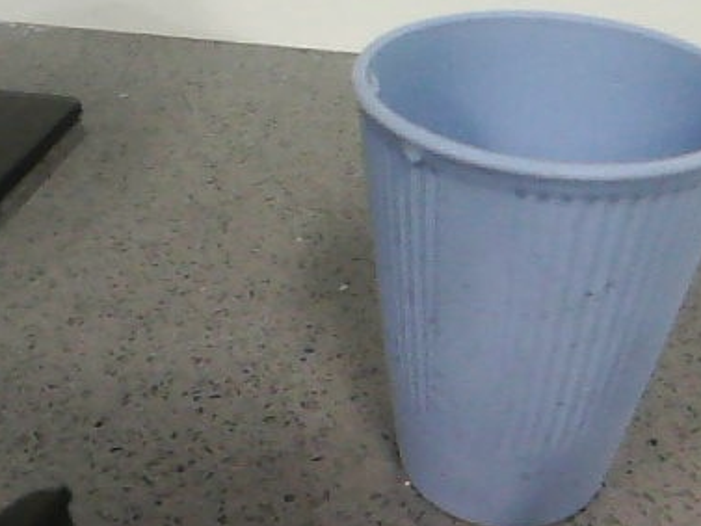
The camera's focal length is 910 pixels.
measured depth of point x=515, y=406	7.2 inches
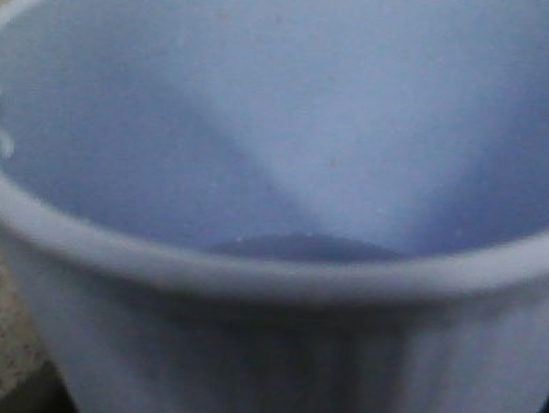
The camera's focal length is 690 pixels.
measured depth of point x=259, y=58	4.3 inches
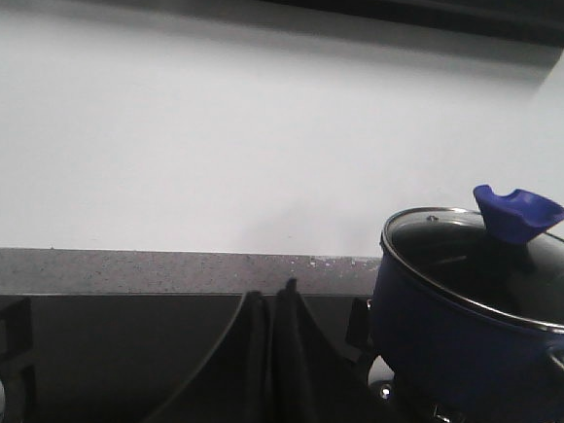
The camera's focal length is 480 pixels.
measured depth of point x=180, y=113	20.6 inches
